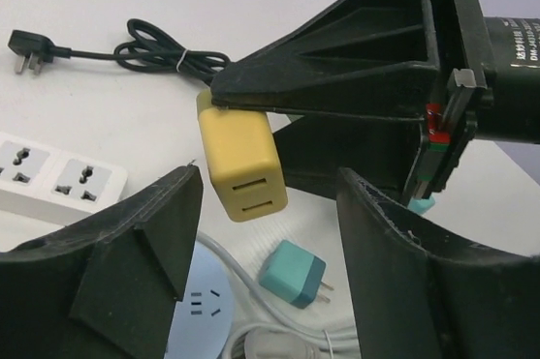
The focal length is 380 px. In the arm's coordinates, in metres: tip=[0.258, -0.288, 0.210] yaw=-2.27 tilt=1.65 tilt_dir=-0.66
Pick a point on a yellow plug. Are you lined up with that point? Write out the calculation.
Yellow plug: pixel (237, 136)
Spot straight below the gripper: (266, 171)
Error right in the image ~ -0.017 m
Error up in the image ~ 0.000 m
Image right, in the arm's axes = (cos(yaw), sin(yaw)) = (cos(-2.27), sin(-2.27)) = (-0.644, -0.765)
Image up, in the arm's axes = (-sin(yaw), cos(yaw)) = (0.765, -0.644)
Move = error right * image right + error up * image up = -0.017 * (-0.644, -0.765) + 0.000 * (0.765, -0.644) = (0.011, 0.013) m
Target = tip + move = (0.258, -0.288) + (0.011, 0.013) = (0.269, -0.275) m
Length of the move = sqrt(0.011**2 + 0.013**2) = 0.017 m
Lined up (within 0.02 m)? 0.017 < 0.02, so yes
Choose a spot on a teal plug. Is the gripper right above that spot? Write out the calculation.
Teal plug: pixel (292, 272)
Spot straight below the gripper: (266, 171)
Error right in the image ~ 0.085 m
Error up in the image ~ 0.043 m, after correcting for the viewing angle (in raw pixels, the point is below the landing spot)
Image right, in the arm's axes = (cos(yaw), sin(yaw)) = (cos(-2.27), sin(-2.27)) = (-0.644, -0.765)
Image up, in the arm's axes = (-sin(yaw), cos(yaw)) = (0.765, -0.644)
Move = error right * image right + error up * image up = 0.085 * (-0.644, -0.765) + 0.043 * (0.765, -0.644) = (-0.022, -0.093) m
Target = tip + move = (0.258, -0.288) + (-0.022, -0.093) = (0.236, -0.381) m
Length of the move = sqrt((-0.022)**2 + (-0.093)**2) = 0.096 m
Lined up (within 0.02 m)? 0.096 >= 0.02, so no
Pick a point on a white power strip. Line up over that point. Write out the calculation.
White power strip: pixel (18, 175)
Spot straight below the gripper: (266, 171)
Error right in the image ~ -0.139 m
Error up in the image ~ 0.077 m
Image right, in the arm's axes = (cos(yaw), sin(yaw)) = (cos(-2.27), sin(-2.27)) = (-0.644, -0.765)
Image up, in the arm's axes = (-sin(yaw), cos(yaw)) = (0.765, -0.644)
Move = error right * image right + error up * image up = -0.139 * (-0.644, -0.765) + 0.077 * (0.765, -0.644) = (0.148, 0.057) m
Target = tip + move = (0.258, -0.288) + (0.148, 0.057) = (0.406, -0.231) m
Length of the move = sqrt(0.148**2 + 0.057**2) = 0.159 m
Lined up before the move (within 0.02 m)? 0.159 >= 0.02, so no
